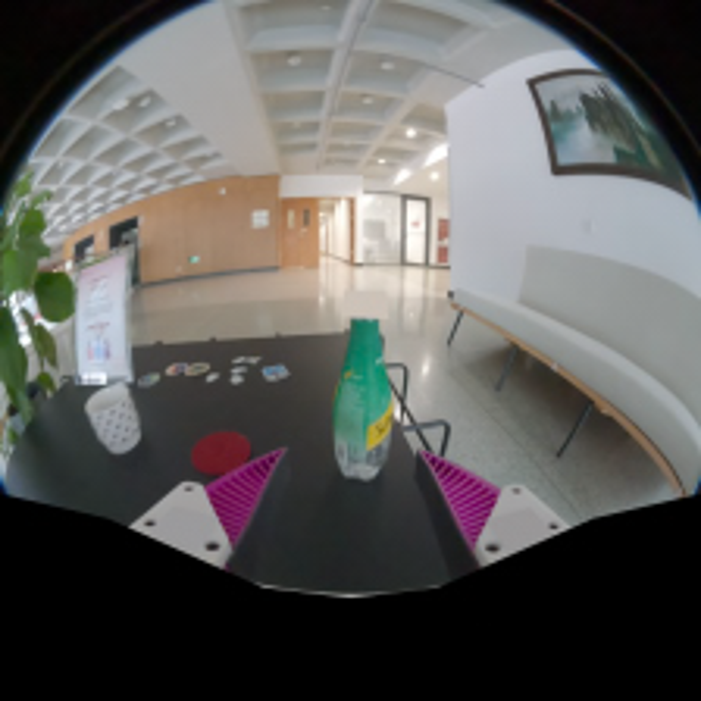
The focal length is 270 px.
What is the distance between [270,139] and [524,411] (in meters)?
5.455

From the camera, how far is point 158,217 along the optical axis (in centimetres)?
550.2

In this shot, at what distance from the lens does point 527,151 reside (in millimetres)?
1494

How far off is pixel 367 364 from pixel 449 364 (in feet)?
4.671

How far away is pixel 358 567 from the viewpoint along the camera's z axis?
0.191 m

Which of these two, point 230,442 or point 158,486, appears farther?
point 230,442

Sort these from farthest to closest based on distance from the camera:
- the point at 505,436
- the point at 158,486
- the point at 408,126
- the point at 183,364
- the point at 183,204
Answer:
the point at 183,204 → the point at 408,126 → the point at 505,436 → the point at 183,364 → the point at 158,486

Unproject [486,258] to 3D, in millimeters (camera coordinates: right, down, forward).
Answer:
(1481, -998, 2606)

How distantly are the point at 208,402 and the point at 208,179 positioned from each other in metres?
7.769

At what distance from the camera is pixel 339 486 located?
0.294 metres

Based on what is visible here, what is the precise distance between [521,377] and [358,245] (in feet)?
19.153

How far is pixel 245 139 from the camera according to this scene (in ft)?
11.406

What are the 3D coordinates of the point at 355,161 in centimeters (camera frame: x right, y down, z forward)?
(11.5, -485.3, 582.7)

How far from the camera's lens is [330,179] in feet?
20.194

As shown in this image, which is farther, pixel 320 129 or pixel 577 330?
pixel 320 129

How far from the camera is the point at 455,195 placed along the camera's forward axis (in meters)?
3.042

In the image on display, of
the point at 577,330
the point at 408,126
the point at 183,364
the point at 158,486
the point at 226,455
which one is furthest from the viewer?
the point at 408,126

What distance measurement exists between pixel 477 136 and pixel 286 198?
540.2 centimetres

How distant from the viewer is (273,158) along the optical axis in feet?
15.589

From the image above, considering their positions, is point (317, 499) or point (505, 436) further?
point (505, 436)

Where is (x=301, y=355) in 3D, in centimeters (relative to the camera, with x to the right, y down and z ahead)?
(-11.7, 1.3, 65.4)

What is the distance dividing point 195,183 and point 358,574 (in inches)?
325.52

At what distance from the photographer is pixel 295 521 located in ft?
0.795
